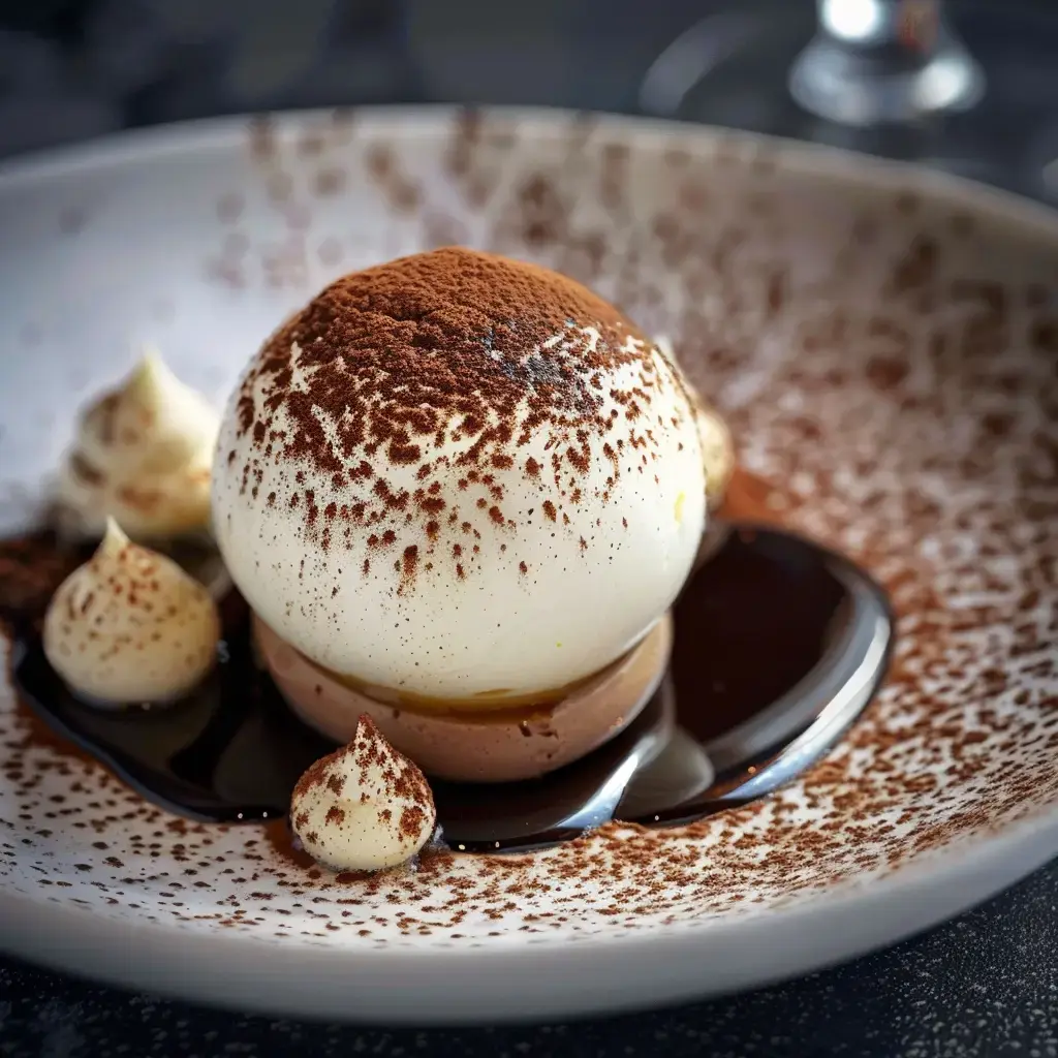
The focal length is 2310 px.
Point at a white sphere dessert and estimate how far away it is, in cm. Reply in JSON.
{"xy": [458, 481], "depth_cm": 30.7}
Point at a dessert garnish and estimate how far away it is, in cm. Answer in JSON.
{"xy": [130, 626], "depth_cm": 33.3}
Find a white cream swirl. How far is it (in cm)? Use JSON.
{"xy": [141, 459], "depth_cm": 36.7}
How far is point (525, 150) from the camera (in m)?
0.43
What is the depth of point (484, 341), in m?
0.32
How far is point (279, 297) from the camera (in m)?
0.41
